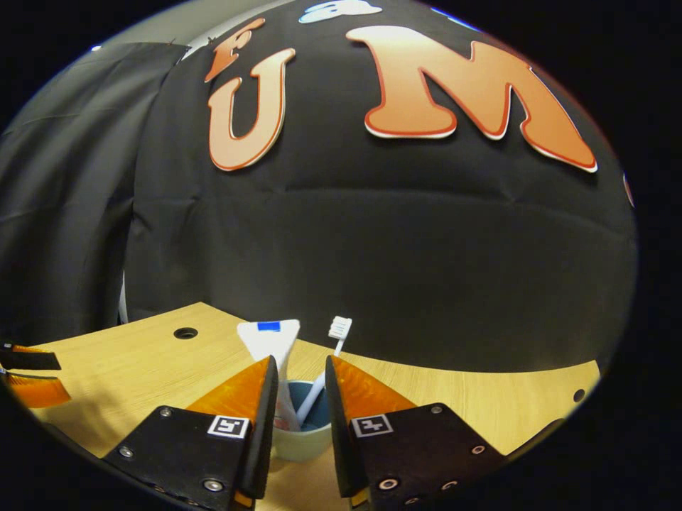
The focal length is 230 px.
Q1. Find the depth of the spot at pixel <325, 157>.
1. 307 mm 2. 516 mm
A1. 1. 307 mm

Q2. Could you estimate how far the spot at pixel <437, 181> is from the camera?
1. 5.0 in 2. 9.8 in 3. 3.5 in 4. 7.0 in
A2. 2. 9.8 in

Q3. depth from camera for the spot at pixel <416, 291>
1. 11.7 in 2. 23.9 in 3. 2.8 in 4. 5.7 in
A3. 1. 11.7 in

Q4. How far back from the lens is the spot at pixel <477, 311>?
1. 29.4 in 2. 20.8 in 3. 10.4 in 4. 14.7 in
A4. 3. 10.4 in

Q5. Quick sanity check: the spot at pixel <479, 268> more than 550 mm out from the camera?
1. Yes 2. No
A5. 2. No

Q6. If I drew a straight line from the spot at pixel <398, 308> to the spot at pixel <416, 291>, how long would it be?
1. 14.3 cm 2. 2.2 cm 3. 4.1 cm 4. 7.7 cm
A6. 3. 4.1 cm

